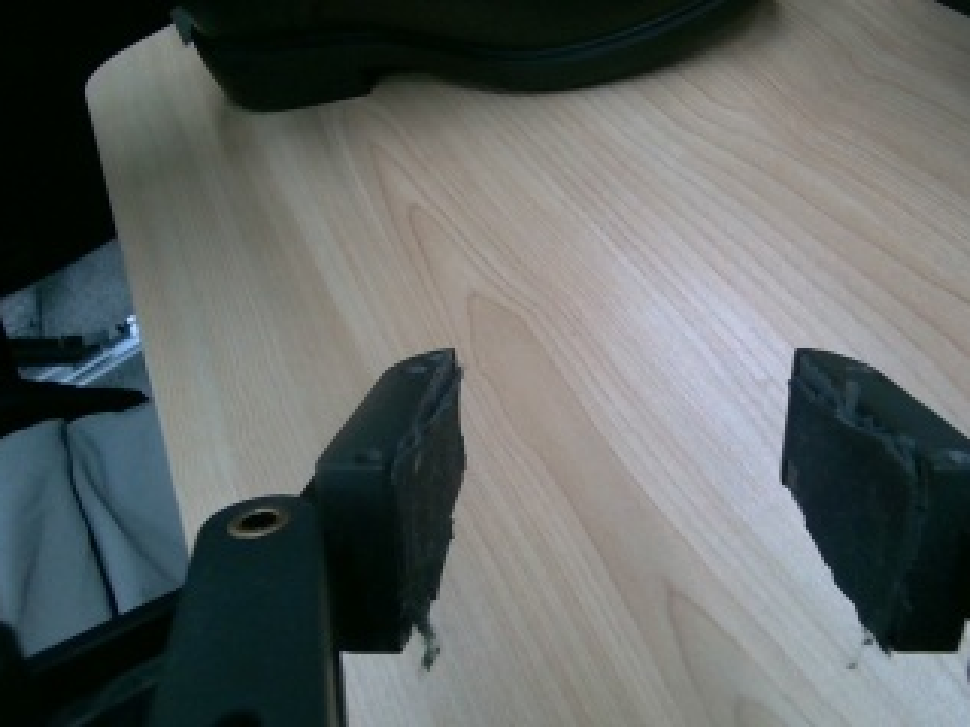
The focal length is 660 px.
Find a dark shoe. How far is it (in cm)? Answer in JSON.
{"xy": [292, 53], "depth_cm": 30.6}
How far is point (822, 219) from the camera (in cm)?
22.9
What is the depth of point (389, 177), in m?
0.292
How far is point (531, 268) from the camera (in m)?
0.248
